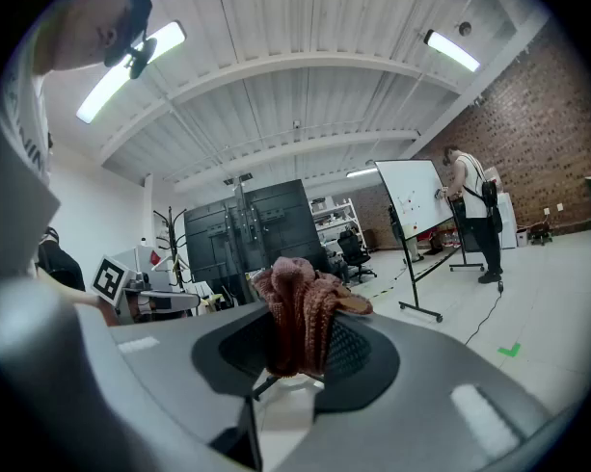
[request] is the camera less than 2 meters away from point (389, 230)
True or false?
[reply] false
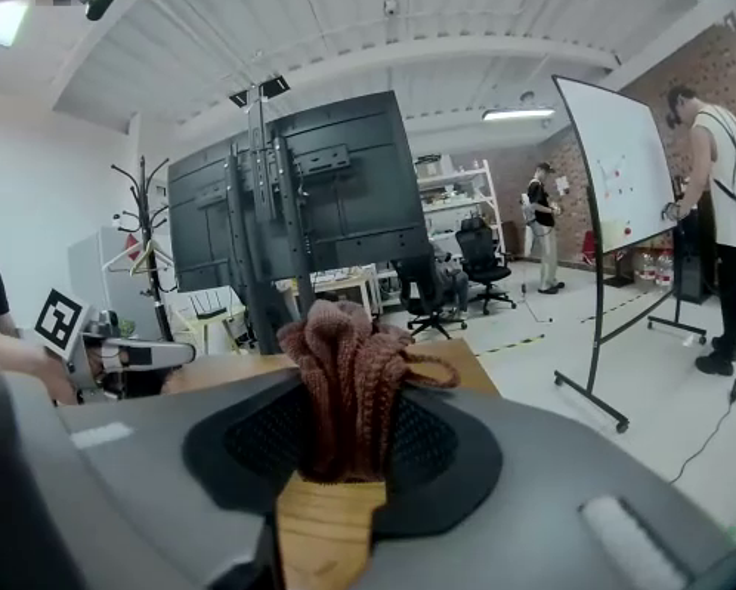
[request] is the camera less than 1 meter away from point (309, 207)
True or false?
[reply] true
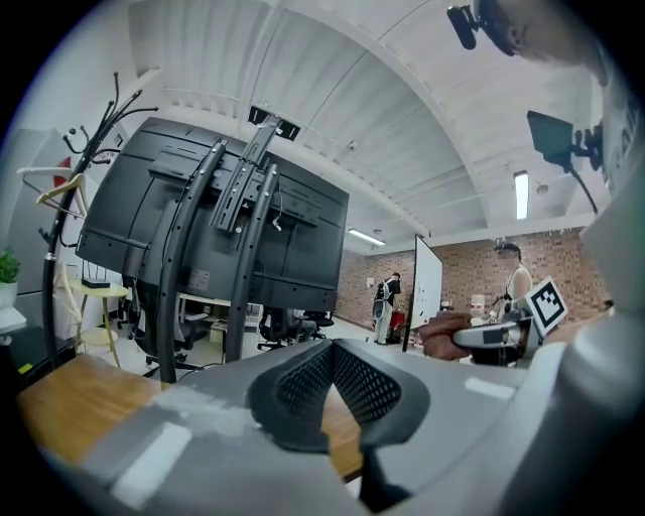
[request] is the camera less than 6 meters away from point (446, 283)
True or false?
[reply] true
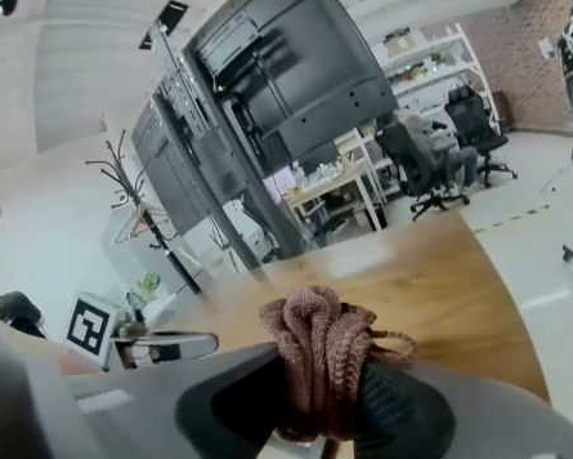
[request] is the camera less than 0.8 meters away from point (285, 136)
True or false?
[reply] true
